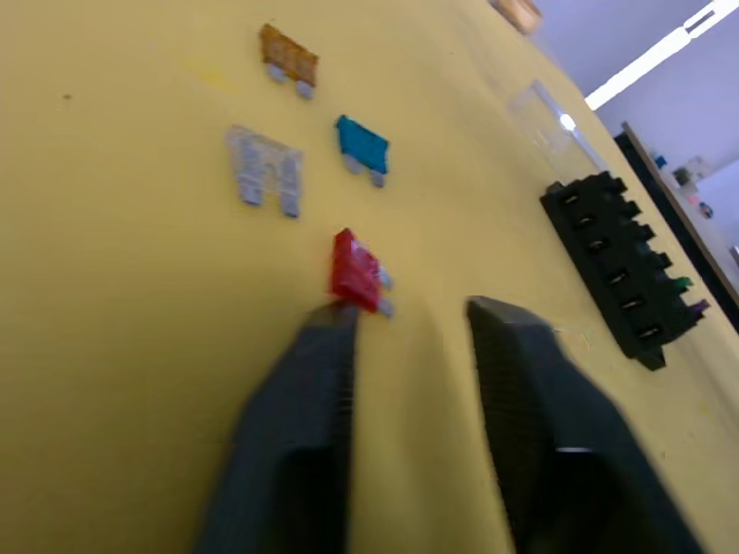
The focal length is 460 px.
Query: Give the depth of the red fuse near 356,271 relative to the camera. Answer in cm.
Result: About 10.6 centimetres from the camera.
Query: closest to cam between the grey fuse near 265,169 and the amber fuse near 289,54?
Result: The grey fuse, I think.
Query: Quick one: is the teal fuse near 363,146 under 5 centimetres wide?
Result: yes
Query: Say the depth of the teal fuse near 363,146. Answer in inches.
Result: Around 5.6 inches.
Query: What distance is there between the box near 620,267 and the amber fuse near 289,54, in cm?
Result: Straight line: 19.1 centimetres.
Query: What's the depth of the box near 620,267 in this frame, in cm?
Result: 23.4 centimetres from the camera.
